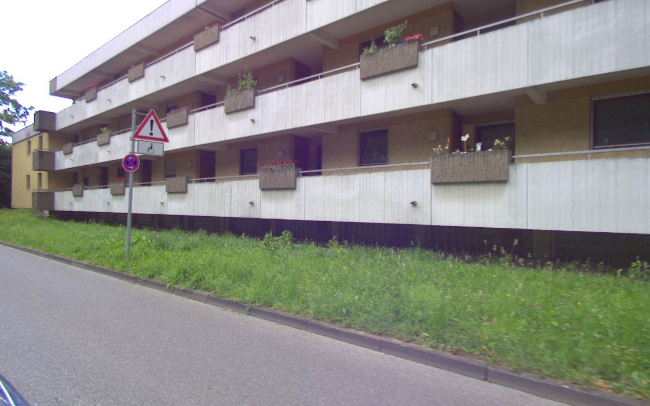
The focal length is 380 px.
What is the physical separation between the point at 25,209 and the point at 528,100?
3452cm

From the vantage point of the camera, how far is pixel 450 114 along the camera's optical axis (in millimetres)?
10142

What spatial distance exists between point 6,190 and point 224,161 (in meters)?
32.5

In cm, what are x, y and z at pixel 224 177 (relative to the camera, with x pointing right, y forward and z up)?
(-427, 1595, 106)

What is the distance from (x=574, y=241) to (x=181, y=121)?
13.7 m

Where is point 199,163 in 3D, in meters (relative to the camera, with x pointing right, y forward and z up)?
(-5.91, 17.61, 1.79)

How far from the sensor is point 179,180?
15321 mm

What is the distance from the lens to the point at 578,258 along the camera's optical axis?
8501 mm

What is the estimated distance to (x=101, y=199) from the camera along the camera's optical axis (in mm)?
20487

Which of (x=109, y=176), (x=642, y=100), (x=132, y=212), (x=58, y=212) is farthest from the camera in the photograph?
(x=58, y=212)

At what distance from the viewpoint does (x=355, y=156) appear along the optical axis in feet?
38.9

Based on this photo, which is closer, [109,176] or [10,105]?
[109,176]

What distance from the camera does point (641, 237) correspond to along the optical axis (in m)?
7.87

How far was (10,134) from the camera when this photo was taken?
38.7 meters

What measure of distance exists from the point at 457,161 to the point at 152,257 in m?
7.05

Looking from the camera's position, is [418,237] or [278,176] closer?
[418,237]

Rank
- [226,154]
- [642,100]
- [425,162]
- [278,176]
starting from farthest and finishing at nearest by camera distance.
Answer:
[226,154], [278,176], [425,162], [642,100]

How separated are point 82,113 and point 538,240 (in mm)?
24689

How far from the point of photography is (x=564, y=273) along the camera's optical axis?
24.3 feet

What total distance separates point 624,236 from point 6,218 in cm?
3170

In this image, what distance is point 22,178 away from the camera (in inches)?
1208

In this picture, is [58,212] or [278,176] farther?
[58,212]

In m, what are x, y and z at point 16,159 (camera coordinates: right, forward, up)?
(-27.38, 32.30, 3.75)
